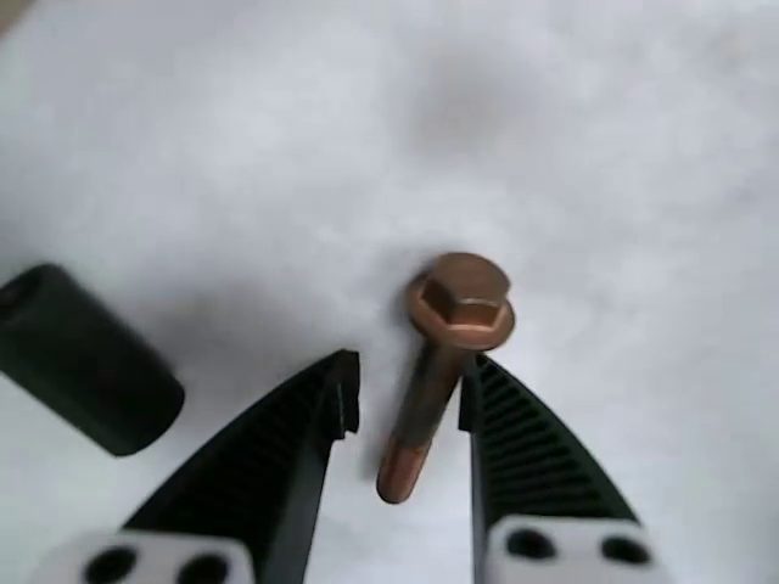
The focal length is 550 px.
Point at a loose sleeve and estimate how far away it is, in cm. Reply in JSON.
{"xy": [85, 358], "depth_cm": 10.0}
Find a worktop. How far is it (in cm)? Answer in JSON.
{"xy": [584, 146], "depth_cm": 10.3}
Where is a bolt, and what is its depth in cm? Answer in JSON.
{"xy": [461, 298], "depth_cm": 10.4}
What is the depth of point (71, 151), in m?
0.10
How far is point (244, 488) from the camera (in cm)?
8.9
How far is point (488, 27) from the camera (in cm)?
9.0
